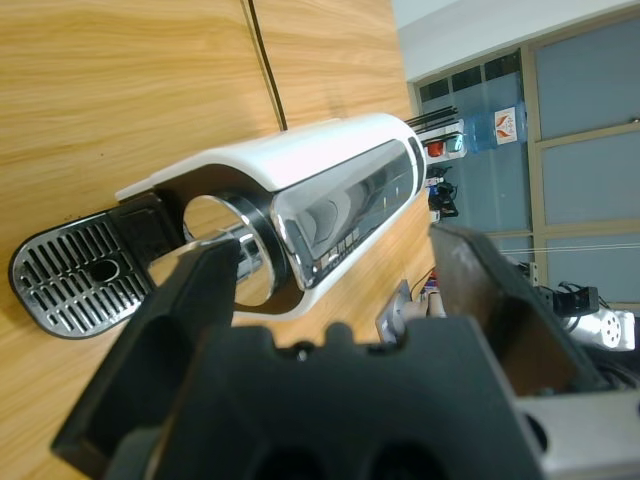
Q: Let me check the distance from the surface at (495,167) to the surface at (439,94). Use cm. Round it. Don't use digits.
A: Eighty centimetres
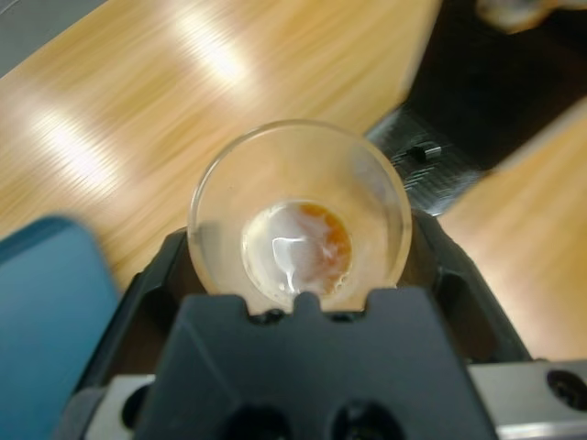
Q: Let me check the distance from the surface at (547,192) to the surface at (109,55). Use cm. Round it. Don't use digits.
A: Forty-three centimetres
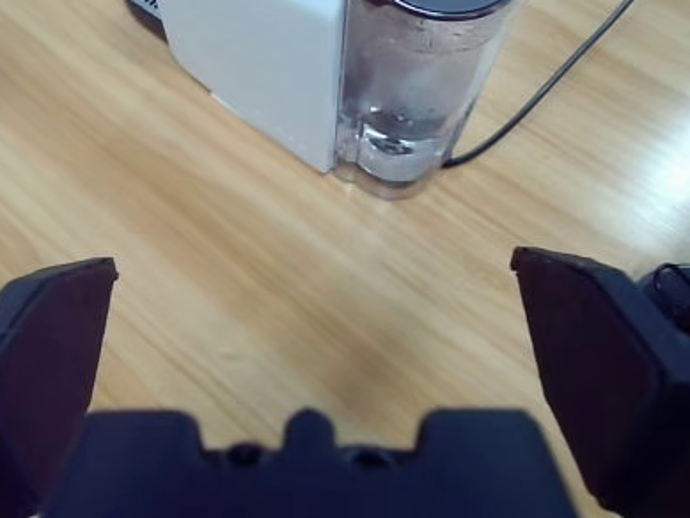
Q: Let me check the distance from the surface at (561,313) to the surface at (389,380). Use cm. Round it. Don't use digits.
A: Twenty-five centimetres
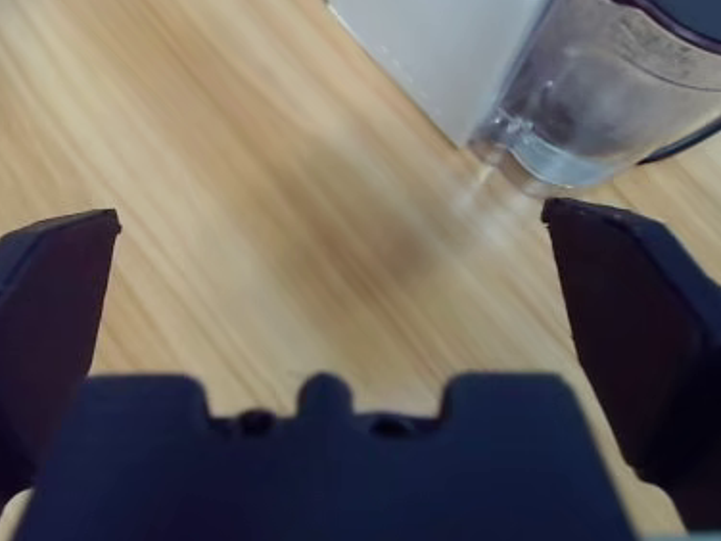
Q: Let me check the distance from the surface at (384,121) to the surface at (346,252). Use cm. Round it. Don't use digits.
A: Eight centimetres
